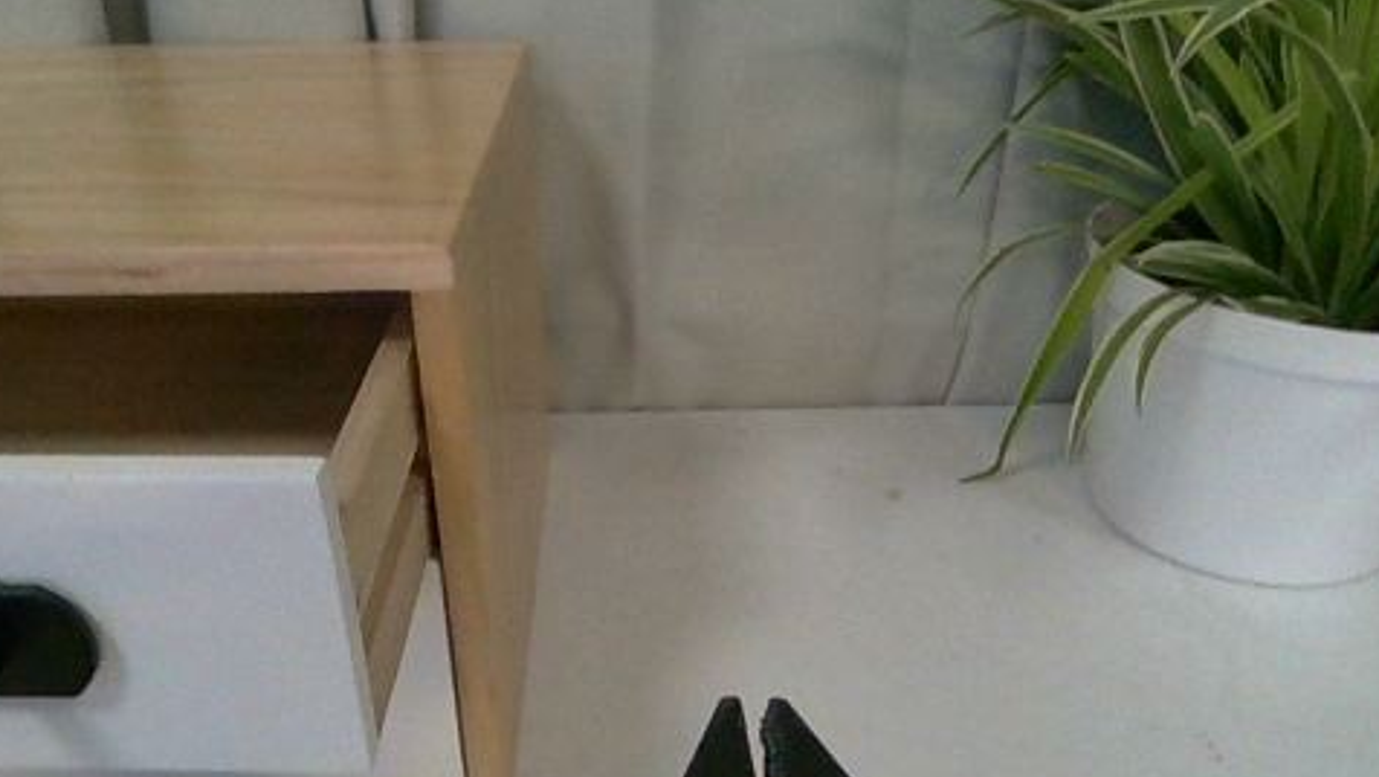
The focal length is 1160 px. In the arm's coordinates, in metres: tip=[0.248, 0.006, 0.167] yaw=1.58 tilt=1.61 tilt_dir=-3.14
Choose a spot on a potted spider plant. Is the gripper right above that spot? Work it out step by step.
Potted spider plant: pixel (1319, 30)
Where the gripper would land: below the picture
Offset right in the picture: about 0.225 m
Offset up in the picture: about 0.329 m
Picture right, in the arm's axes = (cos(yaw), sin(yaw)) = (cos(1.58), sin(1.58)) = (-0.009, 1.000)
Picture up, in the arm's axes = (-sin(yaw), cos(yaw)) = (-1.000, -0.009)
Move = offset right * picture right + offset up * picture up = 0.225 * (-0.009, 1.000) + 0.329 * (-1.000, -0.009) = (-0.331, 0.222) m
Goal = tip + move = (0.248, 0.006) + (-0.331, 0.222) = (-0.083, 0.228) m
Distance to move = sqrt((-0.331)^2 + 0.222^2) = 0.399 m
Lined up (within 0.02 m)? 0.399 >= 0.02, so no
